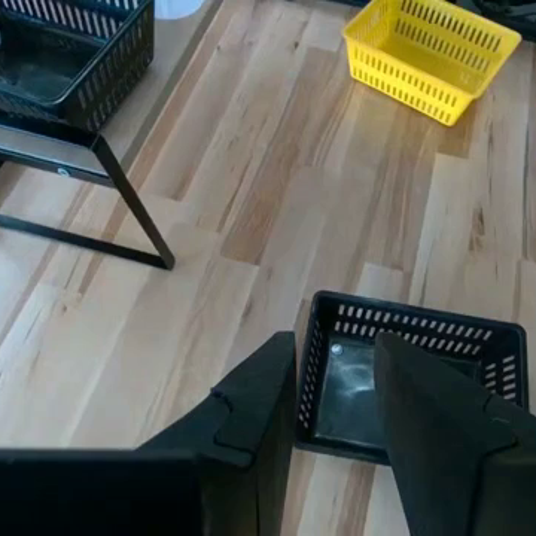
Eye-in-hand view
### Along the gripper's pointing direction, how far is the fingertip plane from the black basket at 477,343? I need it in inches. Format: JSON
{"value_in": 9.1}

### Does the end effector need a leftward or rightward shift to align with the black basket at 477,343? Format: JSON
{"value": "right"}

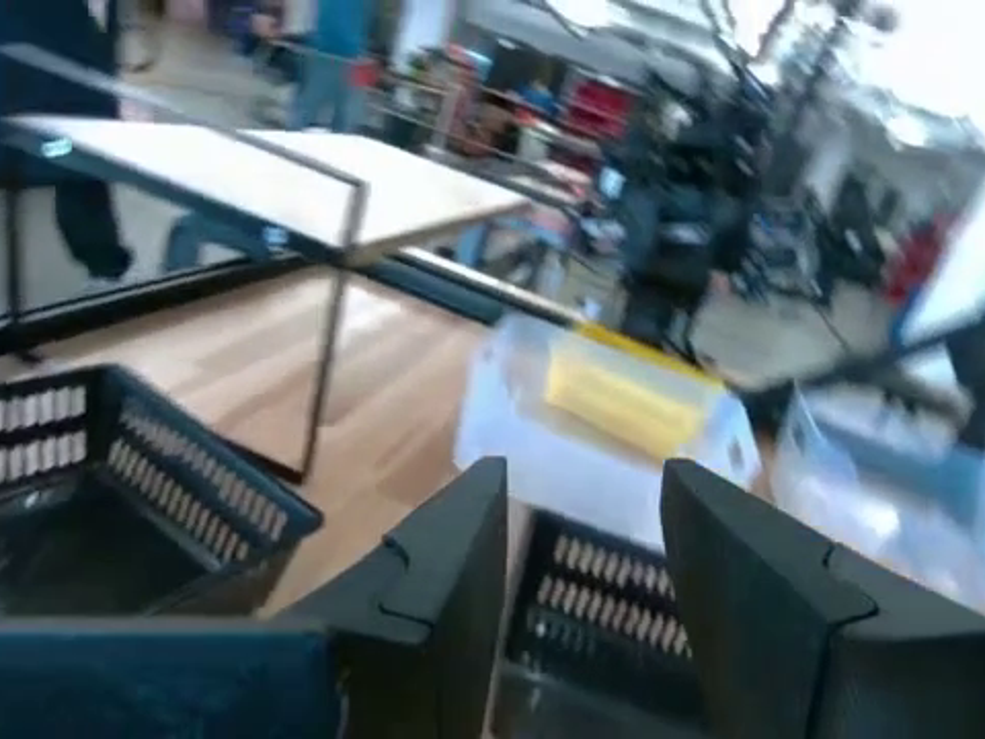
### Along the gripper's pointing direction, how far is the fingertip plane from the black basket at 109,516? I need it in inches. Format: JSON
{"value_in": 6.9}

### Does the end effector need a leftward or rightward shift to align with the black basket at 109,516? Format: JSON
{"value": "left"}

